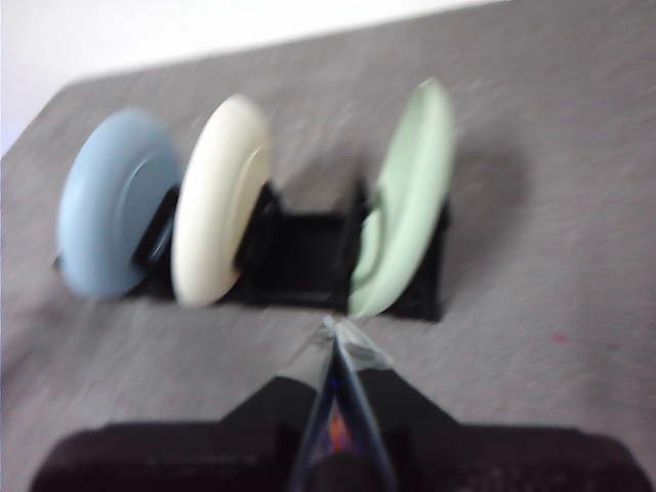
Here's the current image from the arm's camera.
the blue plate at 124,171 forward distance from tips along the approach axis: 304 mm
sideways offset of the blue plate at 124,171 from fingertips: left by 192 mm
